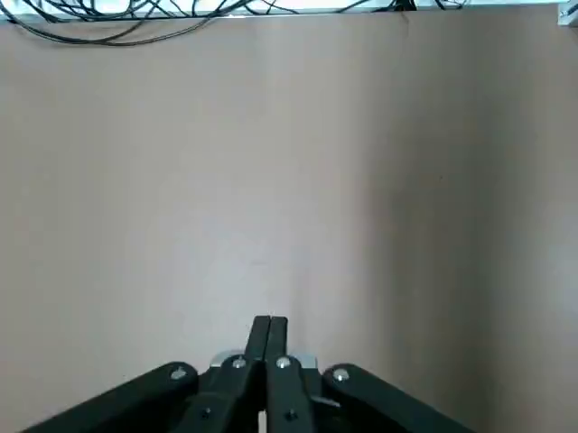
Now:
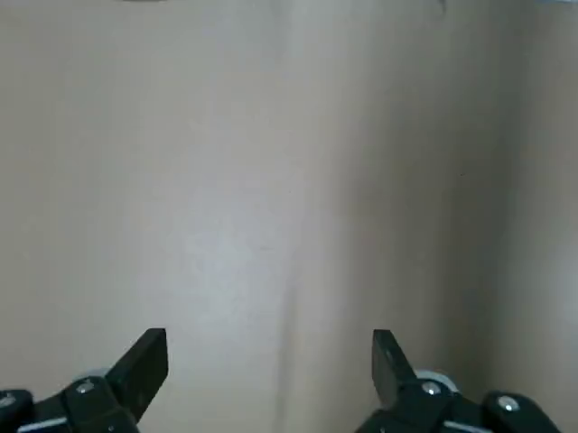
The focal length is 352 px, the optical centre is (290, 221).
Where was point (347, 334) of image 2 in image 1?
[343, 339]
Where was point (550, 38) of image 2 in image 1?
[510, 40]
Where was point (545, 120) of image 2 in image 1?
[515, 117]
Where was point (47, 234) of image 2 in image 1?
[57, 265]
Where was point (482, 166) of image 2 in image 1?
[459, 166]
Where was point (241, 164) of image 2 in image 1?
[229, 185]
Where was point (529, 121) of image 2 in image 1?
[500, 119]
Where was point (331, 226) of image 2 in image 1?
[319, 236]
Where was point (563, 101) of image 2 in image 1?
[530, 97]
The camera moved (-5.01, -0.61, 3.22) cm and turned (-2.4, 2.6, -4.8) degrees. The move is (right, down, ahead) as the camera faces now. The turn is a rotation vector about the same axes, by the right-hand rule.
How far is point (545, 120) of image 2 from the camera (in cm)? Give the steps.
Match in image 1: (515, 117)
Lens distortion: small
With the camera's turn undone = (515, 117) rotated by (2.4, -2.6, 4.8) degrees = (504, 122)
Disparity in x = 504 - 545 = -41 px
Pixels from centre = 504 - 290 = 214 px
Depth = (focal length * move right - pixels from centre * move ahead) / disparity = (352 * (-5.01) - 214 * 3.22) / (-41) = (-1763.52 - 689.08) / (-41) = -2452.6 / (-41) = 59.8 cm
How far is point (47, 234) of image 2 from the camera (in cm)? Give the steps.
Match in image 1: (57, 265)
Lens distortion: small
With the camera's turn undone = (57, 265) rotated by (2.4, -2.6, 4.8) degrees = (32, 230)
Disparity in x = 32 - 47 = -15 px
Pixels from centre = 32 - 290 = -258 px
Depth = (focal length * move right - pixels from centre * move ahead) / disparity = (352 * (-5.01) - (-258) * 3.22) / (-15) = (-1763.52 - (-830.76)) / (-15) = -932.76 / (-15) = 62.2 cm
